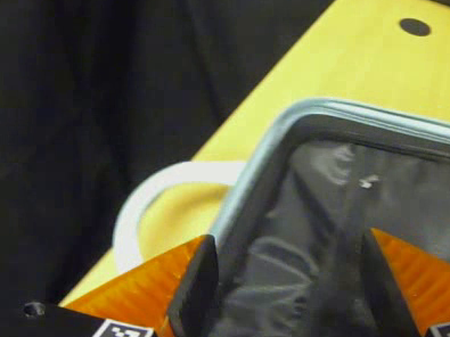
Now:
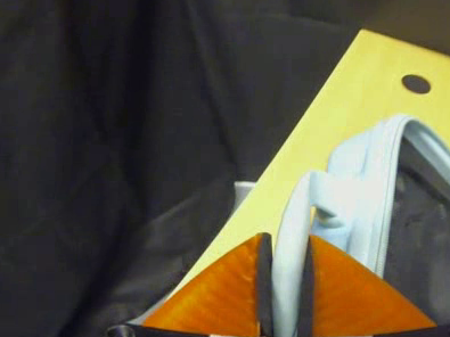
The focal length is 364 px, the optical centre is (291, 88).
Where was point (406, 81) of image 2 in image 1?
[403, 24]
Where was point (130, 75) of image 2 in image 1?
[111, 22]
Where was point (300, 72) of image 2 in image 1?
[290, 27]
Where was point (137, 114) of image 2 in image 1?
[117, 67]
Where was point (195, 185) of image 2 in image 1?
[180, 152]
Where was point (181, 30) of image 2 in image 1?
out of view
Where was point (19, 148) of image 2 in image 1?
out of view
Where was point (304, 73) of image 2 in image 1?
[295, 28]
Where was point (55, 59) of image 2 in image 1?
out of view
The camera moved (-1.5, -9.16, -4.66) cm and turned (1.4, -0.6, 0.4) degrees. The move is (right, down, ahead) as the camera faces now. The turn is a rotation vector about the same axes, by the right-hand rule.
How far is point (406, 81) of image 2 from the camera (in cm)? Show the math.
Same point in image 1: (403, 24)
Lens distortion: too large to triangulate
Depth by eye ≈ 62.5 cm
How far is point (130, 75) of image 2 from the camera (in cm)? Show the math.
Same point in image 1: (111, 22)
Lens distortion: too large to triangulate
Depth by eye ≈ 65.3 cm
